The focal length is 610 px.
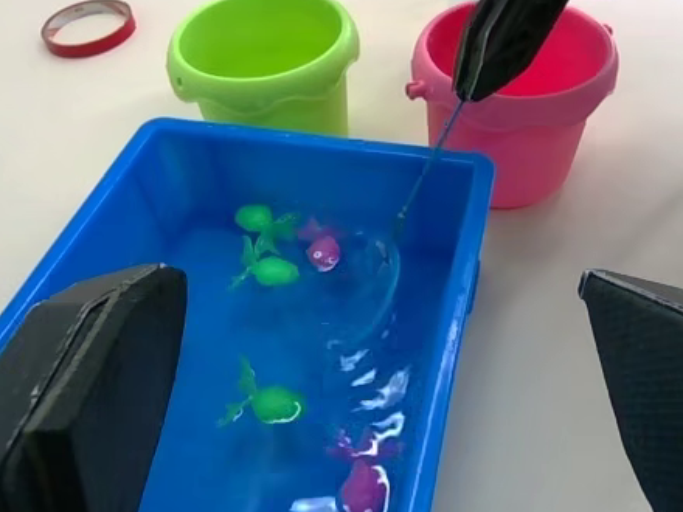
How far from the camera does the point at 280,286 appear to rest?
331 mm

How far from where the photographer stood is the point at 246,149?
323mm

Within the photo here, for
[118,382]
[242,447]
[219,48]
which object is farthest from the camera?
[219,48]

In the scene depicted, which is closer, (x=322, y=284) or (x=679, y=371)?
(x=679, y=371)

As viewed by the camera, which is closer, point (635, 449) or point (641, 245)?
point (635, 449)

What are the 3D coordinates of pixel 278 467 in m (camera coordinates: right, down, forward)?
(-0.027, 0.091, 0.264)

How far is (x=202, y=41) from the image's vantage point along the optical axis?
394mm

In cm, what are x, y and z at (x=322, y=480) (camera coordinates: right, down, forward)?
(-0.8, 9.4, 25.7)

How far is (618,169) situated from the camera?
15.37 inches

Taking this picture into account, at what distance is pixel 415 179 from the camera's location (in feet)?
0.971

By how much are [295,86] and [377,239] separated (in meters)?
0.098

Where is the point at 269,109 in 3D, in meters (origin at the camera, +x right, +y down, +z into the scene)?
(-0.041, -0.083, 0.348)

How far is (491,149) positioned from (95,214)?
0.666 ft

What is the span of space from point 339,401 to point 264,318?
0.065 meters

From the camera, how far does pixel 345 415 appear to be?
0.900ft

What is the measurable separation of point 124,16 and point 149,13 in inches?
0.92

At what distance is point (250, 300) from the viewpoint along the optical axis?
32.9cm

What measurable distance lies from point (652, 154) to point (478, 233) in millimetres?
211

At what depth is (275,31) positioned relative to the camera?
0.409m

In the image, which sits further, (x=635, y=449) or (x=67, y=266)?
(x=67, y=266)

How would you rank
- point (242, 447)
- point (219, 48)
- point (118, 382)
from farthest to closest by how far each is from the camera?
point (219, 48), point (242, 447), point (118, 382)

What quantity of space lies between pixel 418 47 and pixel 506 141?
0.071 m

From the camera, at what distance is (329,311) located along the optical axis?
1.030 feet
